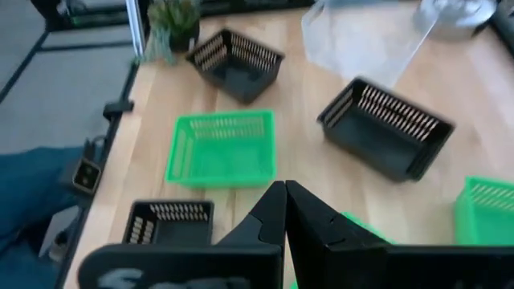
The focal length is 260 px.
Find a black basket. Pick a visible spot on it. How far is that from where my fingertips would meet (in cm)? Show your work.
Where the fingertips would meet: pixel (283, 190), depth ≈ 10.9 cm
Black basket: pixel (377, 125), depth ≈ 41.7 cm
Forward = object depth - fingertip depth = 41.7 - 10.9 = 30.8 cm
Right of the fingertips ≈ 18.2 cm
Down from the fingertips ≈ -5.1 cm
Straight-line distance = sqrt(forward^2 + right^2 + down^2) = sqrt(30.8^2 + 18.2^2 + (-5.1)^2) = 36.1 cm
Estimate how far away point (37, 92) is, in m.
1.751
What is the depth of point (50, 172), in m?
0.674
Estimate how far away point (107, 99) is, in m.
1.636
